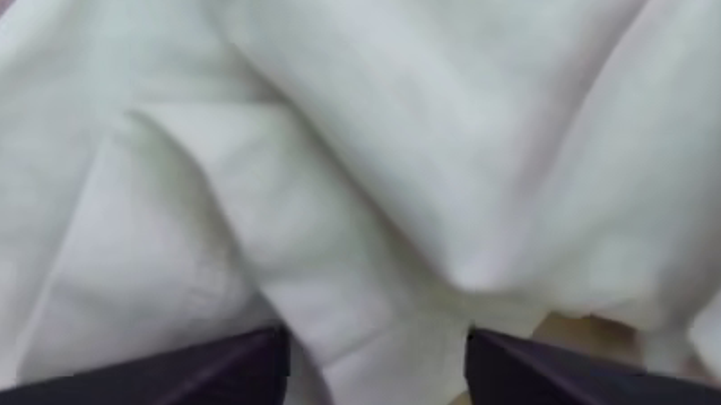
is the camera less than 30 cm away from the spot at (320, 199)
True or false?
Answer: True.
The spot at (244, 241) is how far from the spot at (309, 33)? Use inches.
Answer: 1.7 in.
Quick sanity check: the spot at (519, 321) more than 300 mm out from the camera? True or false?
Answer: False.
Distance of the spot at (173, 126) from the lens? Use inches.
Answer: 4.4 in.
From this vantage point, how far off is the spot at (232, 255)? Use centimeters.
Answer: 11.6 cm.
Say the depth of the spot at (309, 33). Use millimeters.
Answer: 118 mm.
